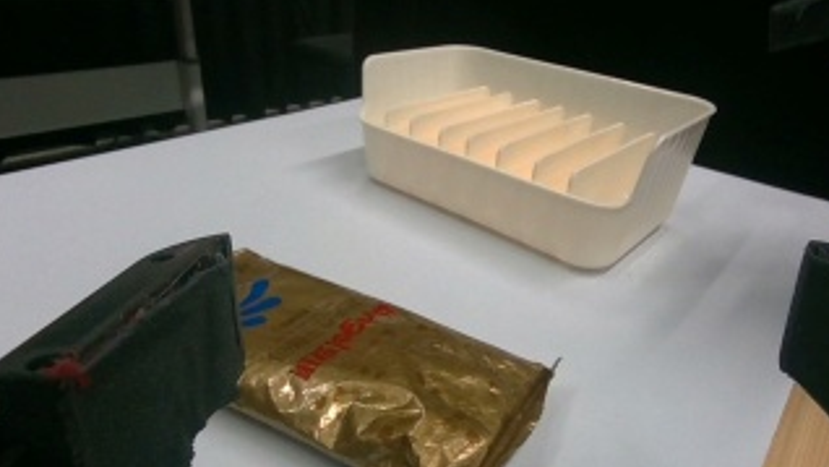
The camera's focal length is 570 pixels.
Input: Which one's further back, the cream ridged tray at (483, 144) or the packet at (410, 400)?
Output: The cream ridged tray.
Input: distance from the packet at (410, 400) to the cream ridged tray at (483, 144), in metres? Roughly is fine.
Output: 0.21 metres.
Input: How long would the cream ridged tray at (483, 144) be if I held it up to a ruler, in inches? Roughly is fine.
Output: 9 inches.
